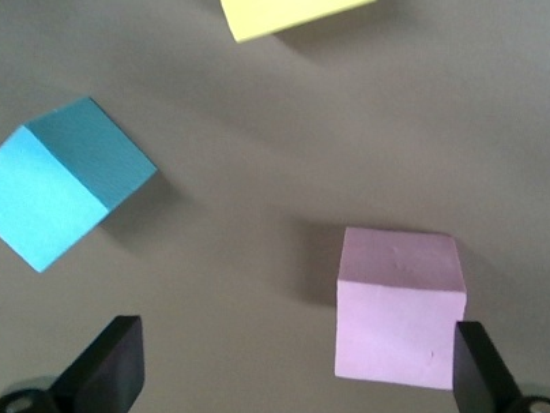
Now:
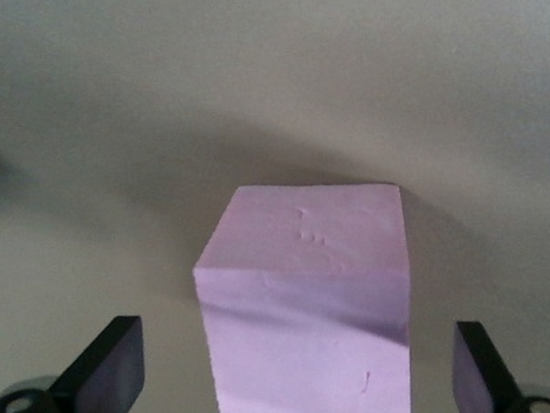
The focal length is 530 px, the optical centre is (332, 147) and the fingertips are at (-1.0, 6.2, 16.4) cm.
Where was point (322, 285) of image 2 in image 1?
[412, 297]
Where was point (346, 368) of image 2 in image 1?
[419, 349]
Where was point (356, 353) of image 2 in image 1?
[426, 339]
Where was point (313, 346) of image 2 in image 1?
[401, 333]
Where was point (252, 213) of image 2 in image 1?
[361, 247]
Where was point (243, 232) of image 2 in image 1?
[359, 260]
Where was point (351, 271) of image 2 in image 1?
[431, 290]
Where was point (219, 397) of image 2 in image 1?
[336, 361]
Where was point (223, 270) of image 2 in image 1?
[355, 283]
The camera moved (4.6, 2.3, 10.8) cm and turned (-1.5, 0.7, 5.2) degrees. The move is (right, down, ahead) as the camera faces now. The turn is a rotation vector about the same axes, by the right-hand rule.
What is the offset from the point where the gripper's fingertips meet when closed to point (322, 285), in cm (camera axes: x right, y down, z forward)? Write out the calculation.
In image 1: (412, 297)
Lens distortion: small
With the camera's turn undone = (412, 297) rotated by (1.5, -0.7, -5.2) degrees = (417, 274)
Disparity in x = 417 - 322 = 95 px
Pixels from centre = 417 - 332 = 85 px
Depth = (focal length * move right - pixels from centre * move ahead) / disparity = (530 * 4.6 - 85 * 10.8) / 95 = (2438 - 918) / 95 = 1520 / 95 = 16.0 cm
Right of the camera = (x - centre x) * depth / focal length = (322 - 332) * 16.0 / 530 = -0.3 cm
Down from the camera = (y - centre y) * depth / focal length = (285 - 147) * 16.0 / 530 = 4.2 cm
Offset = (right, down, depth) - fingertips = (-0.3, 4.2, 16.0) - (-1.0, 6.2, 16.4) = (0.7, -2.0, -0.4) cm
Between the fingers? no
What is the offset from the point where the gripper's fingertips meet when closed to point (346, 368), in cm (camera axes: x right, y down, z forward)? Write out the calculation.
In image 1: (419, 349)
Lens distortion: small
With the camera's turn undone = (419, 349) rotated by (1.5, -0.7, -5.2) degrees = (429, 325)
Disparity in x = 429 - 346 = 83 px
Pixels from centre = 429 - 332 = 97 px
Depth = (focal length * move right - pixels from centre * move ahead) / disparity = (530 * 4.6 - 97 * 10.8) / 83 = (2438 - 1047.6) / 83 = 1390.4 / 83 = 16.8 cm
Right of the camera = (x - centre x) * depth / focal length = (346 - 332) * 16.8 / 530 = 0.4 cm
Down from the camera = (y - centre y) * depth / focal length = (368 - 147) * 16.8 / 530 = 7.0 cm
Offset = (right, down, depth) - fingertips = (0.4, 7.0, 16.8) - (-1.0, 6.2, 16.4) = (1.4, 0.8, 0.4) cm
Between the fingers? yes
